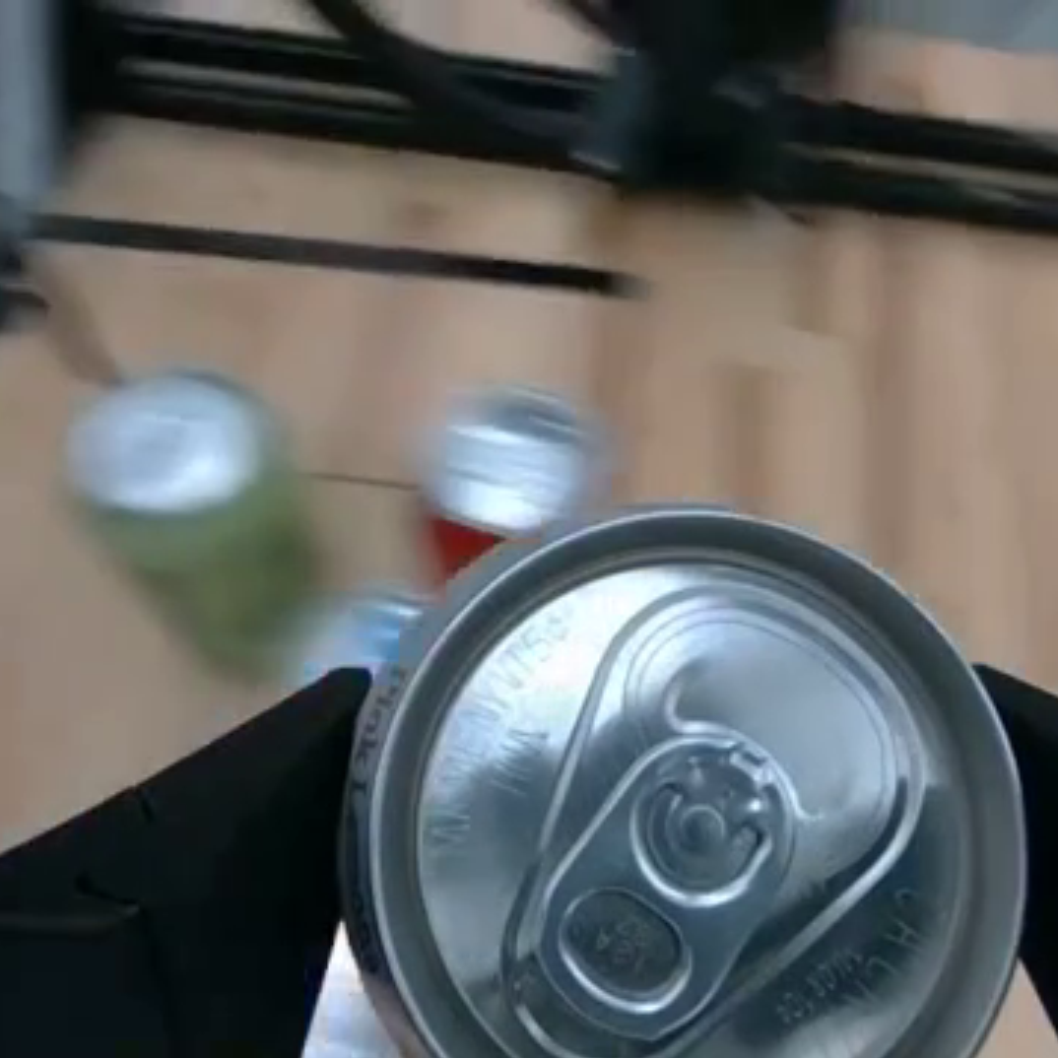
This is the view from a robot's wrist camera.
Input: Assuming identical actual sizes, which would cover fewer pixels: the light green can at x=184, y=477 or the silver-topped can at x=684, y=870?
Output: the light green can
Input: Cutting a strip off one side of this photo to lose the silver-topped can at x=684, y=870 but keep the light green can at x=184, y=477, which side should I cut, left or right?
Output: right
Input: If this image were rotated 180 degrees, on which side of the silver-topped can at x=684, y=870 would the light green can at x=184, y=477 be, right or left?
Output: right
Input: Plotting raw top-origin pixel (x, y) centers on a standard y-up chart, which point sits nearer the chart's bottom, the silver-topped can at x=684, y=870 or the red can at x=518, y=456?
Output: the red can
